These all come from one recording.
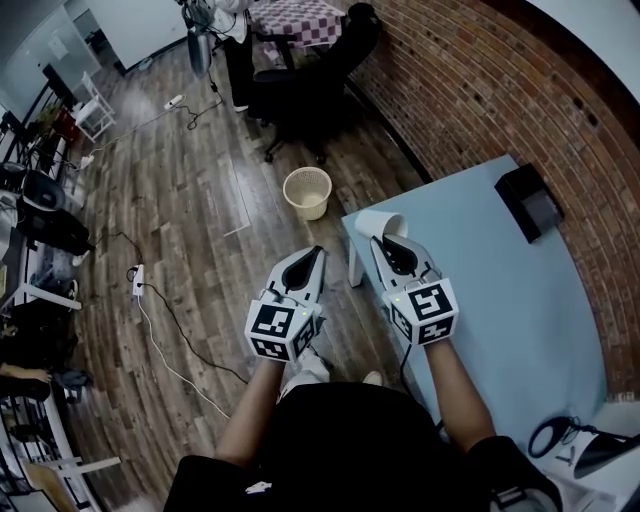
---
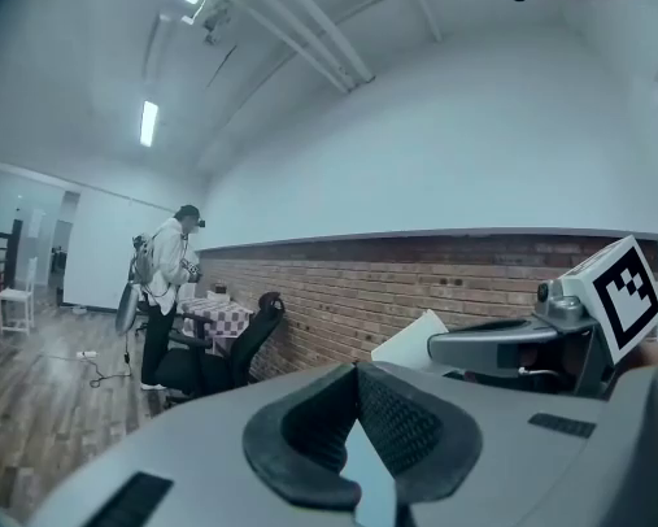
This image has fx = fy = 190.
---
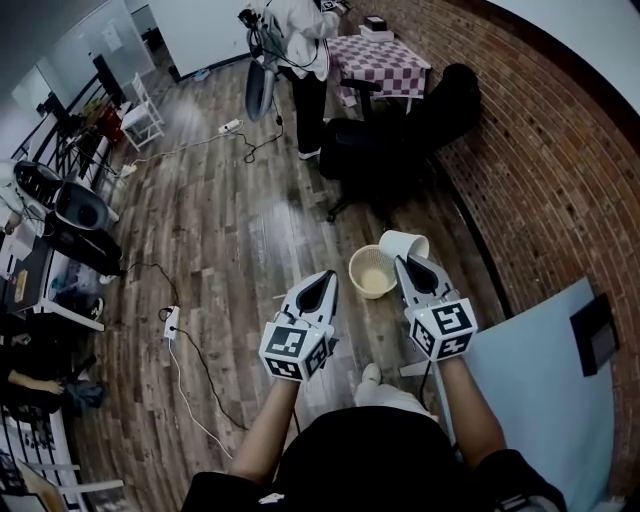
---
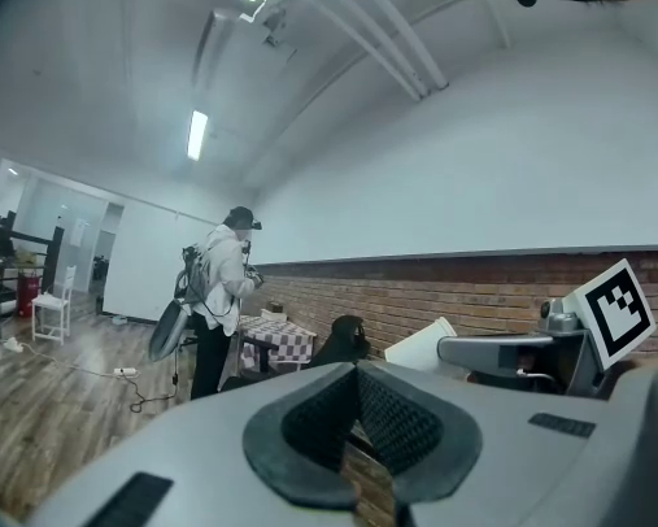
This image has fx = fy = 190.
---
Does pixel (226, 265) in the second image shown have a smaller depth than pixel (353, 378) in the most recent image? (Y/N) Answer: N.
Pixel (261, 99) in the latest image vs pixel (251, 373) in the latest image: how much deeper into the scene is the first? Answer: 1.19 m.
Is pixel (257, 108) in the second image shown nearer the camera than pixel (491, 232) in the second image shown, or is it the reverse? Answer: Pixel (491, 232) in the second image shown.
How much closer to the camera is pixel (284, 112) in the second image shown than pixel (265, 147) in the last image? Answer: 0.66 m.
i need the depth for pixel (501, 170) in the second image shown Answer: 0.62 m.
